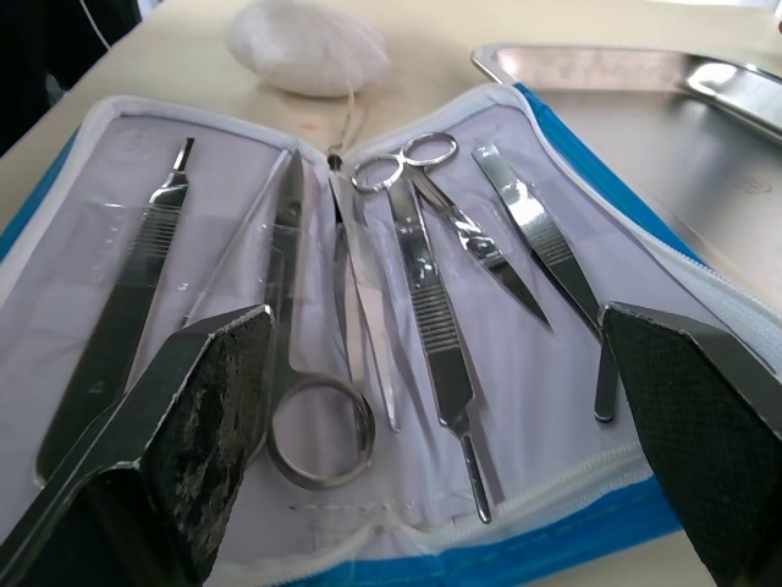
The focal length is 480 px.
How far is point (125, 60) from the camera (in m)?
0.287
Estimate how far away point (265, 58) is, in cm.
24.6
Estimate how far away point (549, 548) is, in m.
0.097
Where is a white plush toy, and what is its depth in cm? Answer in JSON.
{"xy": [308, 48], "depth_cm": 24.8}
